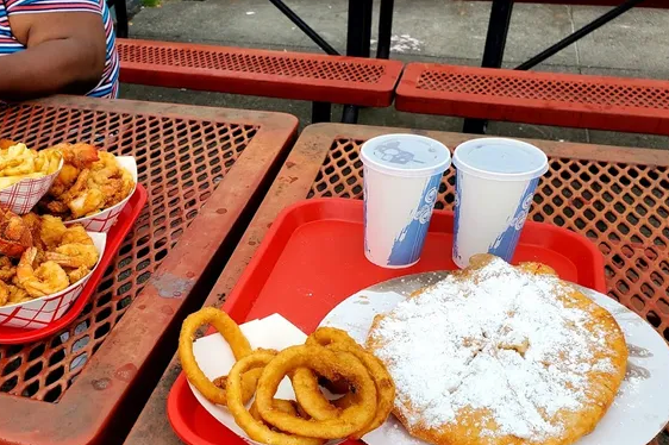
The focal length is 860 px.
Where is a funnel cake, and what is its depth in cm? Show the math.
Position in the image: (501, 359)
Edge pixels: (368, 345), (625, 367)
Span in the image = √((625 - 368)² + (367 - 345)²) = 258 px
True span ≈ 20.9 cm
Distance = focal length × true span / span in the image = 860 × 20.9 / 258 = 69.7 cm
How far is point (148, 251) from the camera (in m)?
0.905
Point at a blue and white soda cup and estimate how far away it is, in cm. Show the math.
Position in the image: (400, 195)
Edge pixels: (389, 268), (408, 135)
Span in the image = √((408 - 389)² + (268 - 135)²) = 134 px
True span ≈ 13.0 cm
Distance = focal length × true span / span in the image = 860 × 13.0 / 134 = 83.4 cm
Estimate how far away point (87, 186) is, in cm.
91.2
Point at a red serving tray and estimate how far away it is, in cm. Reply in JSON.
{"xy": [343, 270], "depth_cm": 86.9}
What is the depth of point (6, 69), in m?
1.196
